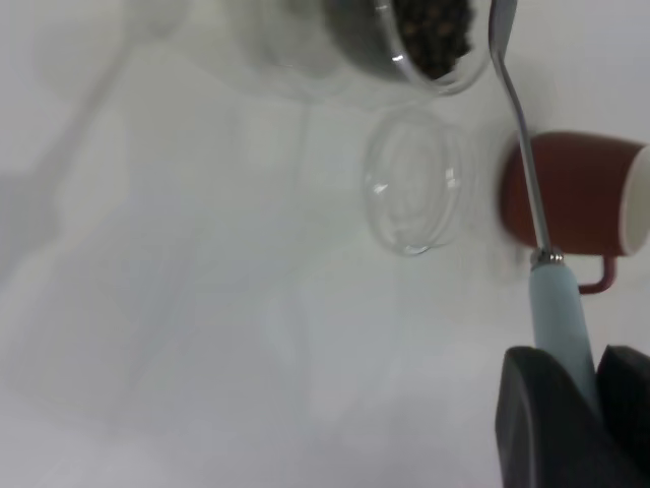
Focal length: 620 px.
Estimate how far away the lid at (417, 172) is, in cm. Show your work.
Physical size ≈ 9.1 cm
Edges: (407, 255), (425, 108)
Apparent size = √((425 - 407)² + (255 - 108)²) = 148 px
Distance = focal length × physical size / apparent size = 620 × 9.1 / 148 = 38.1 cm
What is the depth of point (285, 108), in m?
0.302
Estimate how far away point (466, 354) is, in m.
0.472
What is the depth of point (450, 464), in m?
0.484
